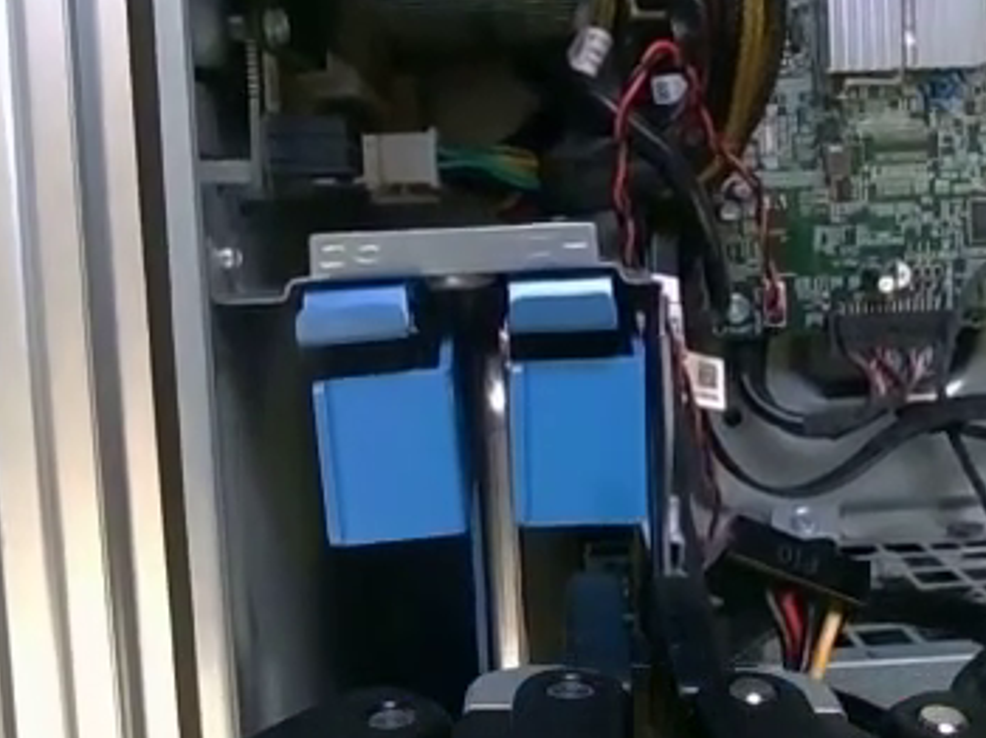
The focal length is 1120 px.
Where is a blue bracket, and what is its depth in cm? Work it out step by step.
Pixel: (576, 404)
Endpoints: (575, 280), (583, 525)
Apparent size = sqrt((583 - 575)^2 + (525 - 280)^2) = 245 px
Real size ≈ 3.9 cm
Distance from the camera = focal length * real size / apparent size = 1120 * 3.9 / 245 = 17.8 cm
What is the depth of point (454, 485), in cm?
17.5
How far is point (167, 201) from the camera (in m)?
0.159
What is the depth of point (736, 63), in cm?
24.6
